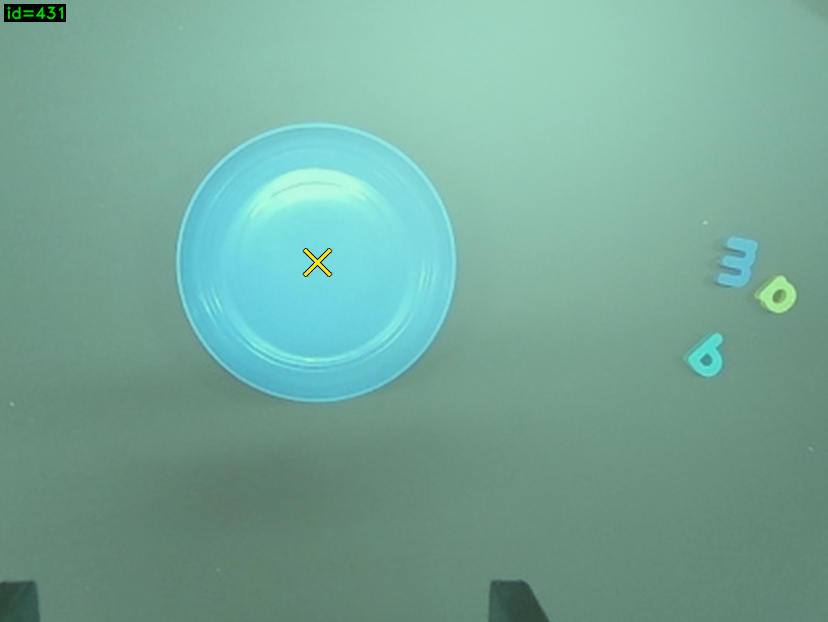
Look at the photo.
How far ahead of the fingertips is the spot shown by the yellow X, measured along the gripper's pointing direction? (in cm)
40.0 centimeters

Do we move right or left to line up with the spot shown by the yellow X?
right

